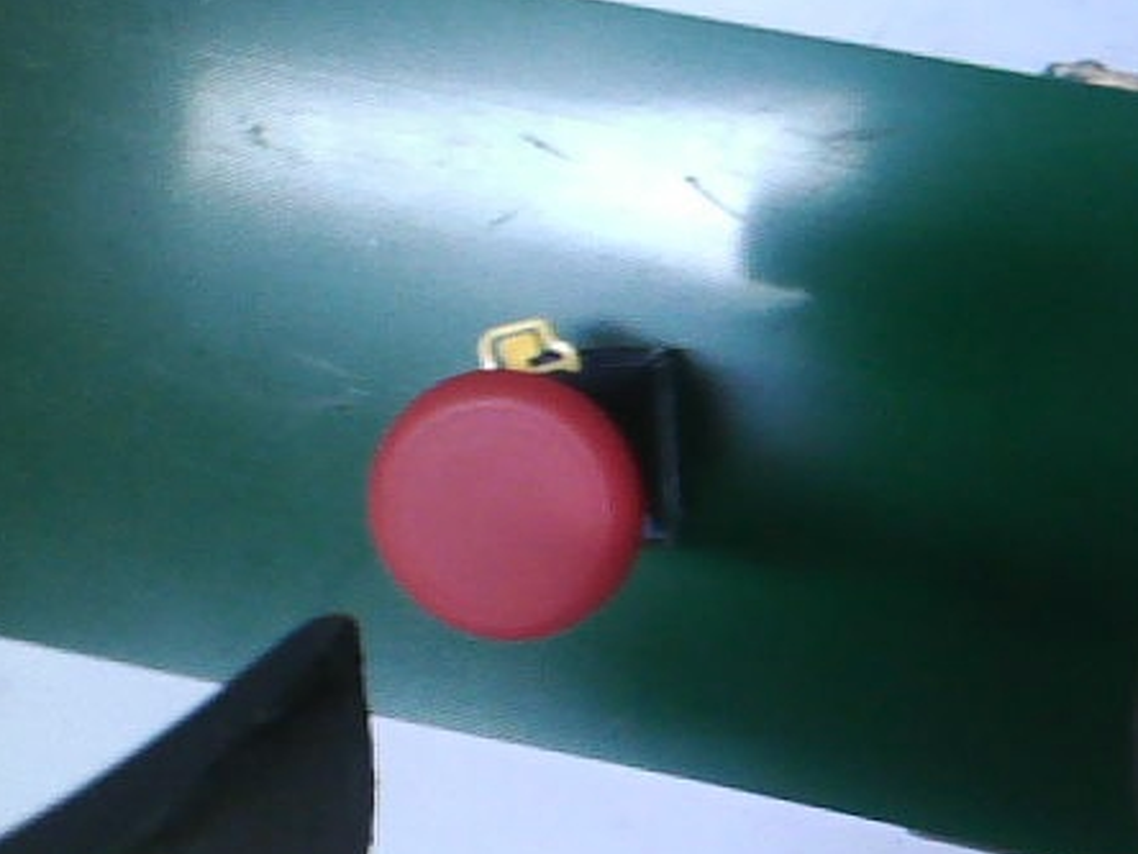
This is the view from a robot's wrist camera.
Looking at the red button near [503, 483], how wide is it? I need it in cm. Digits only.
3.5
